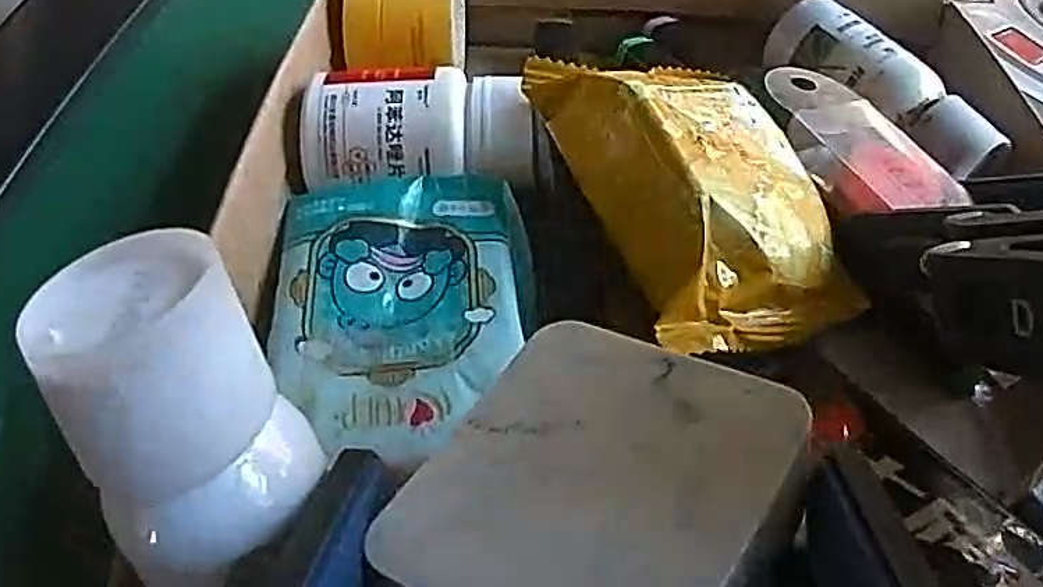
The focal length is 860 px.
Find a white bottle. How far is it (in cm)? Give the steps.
Pixel: (362, 126)
Edges: (298, 129), (534, 125)
Apparent span = √((534 − 298)² + (129 − 125)²) = 236 px
True span ≈ 5.7 cm
Depth = focal length × true span / apparent span = 860 × 5.7 / 236 = 20.8 cm
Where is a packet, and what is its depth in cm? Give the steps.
Pixel: (702, 194)
Edges: (634, 71), (780, 346)
Apparent span = √((780 − 634)² + (346 − 71)²) = 311 px
True span ≈ 6.9 cm
Depth = focal length × true span / apparent span = 860 × 6.9 / 311 = 19.1 cm
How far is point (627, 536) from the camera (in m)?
0.099
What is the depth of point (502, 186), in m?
0.202
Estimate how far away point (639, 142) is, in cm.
18.7
